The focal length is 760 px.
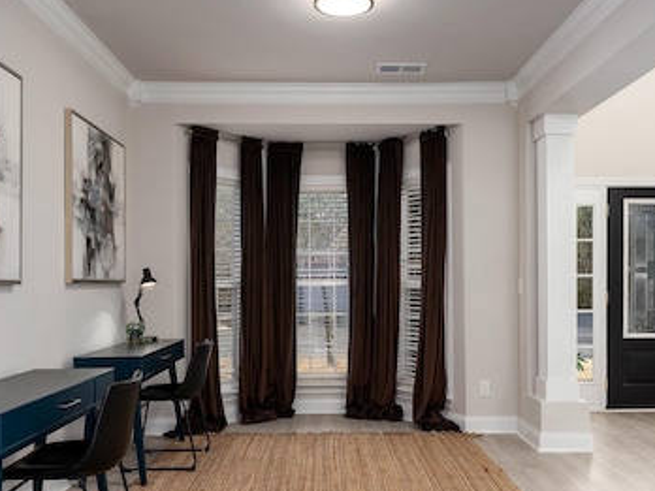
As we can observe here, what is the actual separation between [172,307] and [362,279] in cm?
169

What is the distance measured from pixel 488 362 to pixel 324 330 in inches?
63.3

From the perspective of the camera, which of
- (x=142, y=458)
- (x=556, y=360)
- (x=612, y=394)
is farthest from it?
(x=612, y=394)

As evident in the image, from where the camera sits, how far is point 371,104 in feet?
19.7

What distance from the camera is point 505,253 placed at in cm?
601

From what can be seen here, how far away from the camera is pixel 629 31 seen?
12.4 ft

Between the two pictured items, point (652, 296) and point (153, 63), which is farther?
point (652, 296)

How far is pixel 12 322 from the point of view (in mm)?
3677

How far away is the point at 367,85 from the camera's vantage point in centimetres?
594

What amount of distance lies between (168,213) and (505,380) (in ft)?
9.78

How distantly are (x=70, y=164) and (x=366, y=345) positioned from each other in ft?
10.4

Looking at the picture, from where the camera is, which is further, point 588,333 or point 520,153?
point 588,333

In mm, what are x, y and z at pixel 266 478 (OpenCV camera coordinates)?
(-372, 1425, 4638)

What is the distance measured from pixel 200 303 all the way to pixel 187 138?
4.45 feet

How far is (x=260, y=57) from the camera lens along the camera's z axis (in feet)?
17.0

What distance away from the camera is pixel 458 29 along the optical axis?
4.62m

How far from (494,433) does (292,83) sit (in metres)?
3.18

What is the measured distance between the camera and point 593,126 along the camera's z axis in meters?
7.07

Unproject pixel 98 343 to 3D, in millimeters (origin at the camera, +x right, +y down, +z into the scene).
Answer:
(-1513, 648, 5041)

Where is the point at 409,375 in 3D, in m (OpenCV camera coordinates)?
(0.72, 1.14, 6.66)

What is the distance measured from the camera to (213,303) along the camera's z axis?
6.15 metres

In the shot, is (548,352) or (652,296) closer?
(548,352)

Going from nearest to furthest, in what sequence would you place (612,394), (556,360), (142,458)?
(142,458) → (556,360) → (612,394)
